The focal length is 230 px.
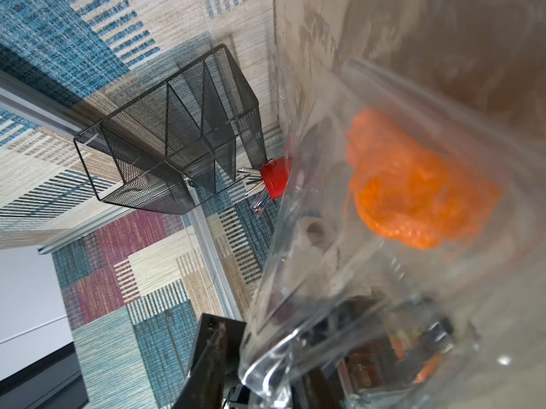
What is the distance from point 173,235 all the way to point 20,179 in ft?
1.35

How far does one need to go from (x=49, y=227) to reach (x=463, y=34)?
0.96 metres

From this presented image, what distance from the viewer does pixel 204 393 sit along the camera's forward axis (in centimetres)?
5.9

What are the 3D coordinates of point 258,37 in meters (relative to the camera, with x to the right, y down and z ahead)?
(-0.028, -0.284, 0.416)

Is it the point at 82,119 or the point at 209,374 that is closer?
the point at 209,374

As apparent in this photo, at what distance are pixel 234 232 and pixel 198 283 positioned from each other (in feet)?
0.66

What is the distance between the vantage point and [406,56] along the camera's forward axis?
16.1 cm

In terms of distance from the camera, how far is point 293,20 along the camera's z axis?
29.7 centimetres

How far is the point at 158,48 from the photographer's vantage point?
350mm

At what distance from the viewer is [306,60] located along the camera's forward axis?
1.028 feet

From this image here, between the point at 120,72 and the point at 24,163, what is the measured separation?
0.26m

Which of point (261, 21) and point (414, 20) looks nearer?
point (414, 20)

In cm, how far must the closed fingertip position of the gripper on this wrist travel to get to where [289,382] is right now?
2.0

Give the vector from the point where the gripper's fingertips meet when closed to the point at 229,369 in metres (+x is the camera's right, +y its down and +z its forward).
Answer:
(-0.037, 0.102, 0.131)

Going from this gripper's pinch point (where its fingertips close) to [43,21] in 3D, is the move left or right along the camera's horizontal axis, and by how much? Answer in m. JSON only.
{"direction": "left", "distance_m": 0.264}

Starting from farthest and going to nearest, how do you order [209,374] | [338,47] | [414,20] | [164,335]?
[164,335]
[338,47]
[414,20]
[209,374]

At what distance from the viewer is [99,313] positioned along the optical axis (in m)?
0.75

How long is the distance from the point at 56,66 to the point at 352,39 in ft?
1.26

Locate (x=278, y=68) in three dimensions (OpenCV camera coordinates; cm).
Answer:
(1.0, -24.7, 44.7)

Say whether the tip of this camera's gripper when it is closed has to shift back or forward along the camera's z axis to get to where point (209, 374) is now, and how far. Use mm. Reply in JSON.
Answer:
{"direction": "back", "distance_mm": 30}

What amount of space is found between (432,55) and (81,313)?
1.06 meters

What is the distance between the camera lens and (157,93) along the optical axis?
38.0 cm

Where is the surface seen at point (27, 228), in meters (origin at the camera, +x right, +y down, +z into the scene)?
(-0.691, 0.062, 0.594)

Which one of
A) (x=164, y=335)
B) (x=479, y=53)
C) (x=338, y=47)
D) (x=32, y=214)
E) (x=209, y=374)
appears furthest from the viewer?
(x=164, y=335)

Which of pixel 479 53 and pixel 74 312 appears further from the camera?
pixel 74 312

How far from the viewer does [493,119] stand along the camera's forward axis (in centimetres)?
12.8

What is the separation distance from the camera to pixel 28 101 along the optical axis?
0.28m
